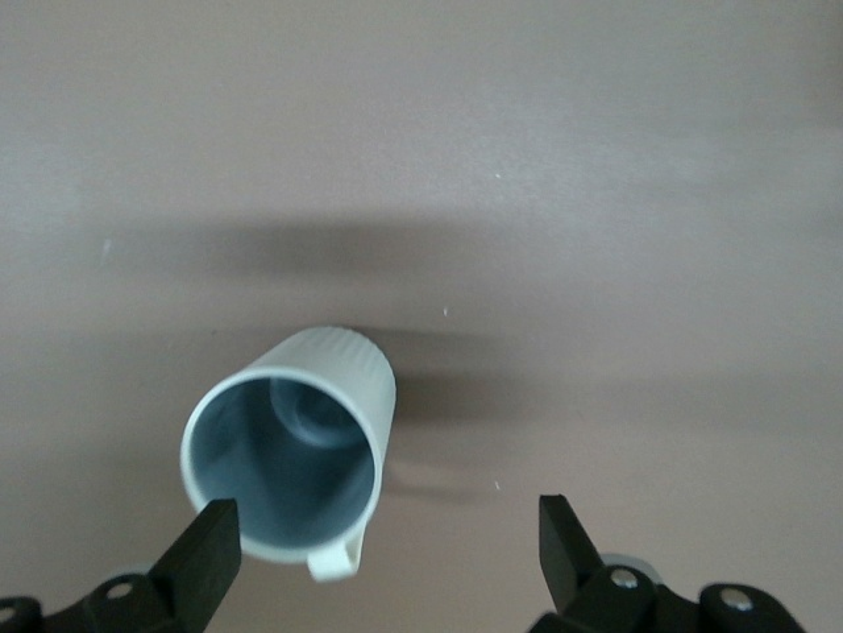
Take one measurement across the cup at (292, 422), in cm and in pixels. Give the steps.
Real size ≈ 12.1 cm
Edge pixels: (254, 555), (321, 327)
Apparent size = √((321 − 254)² + (555 − 327)²) = 238 px
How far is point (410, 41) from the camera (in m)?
0.265
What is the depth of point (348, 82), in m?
0.270
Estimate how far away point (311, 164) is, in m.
0.279
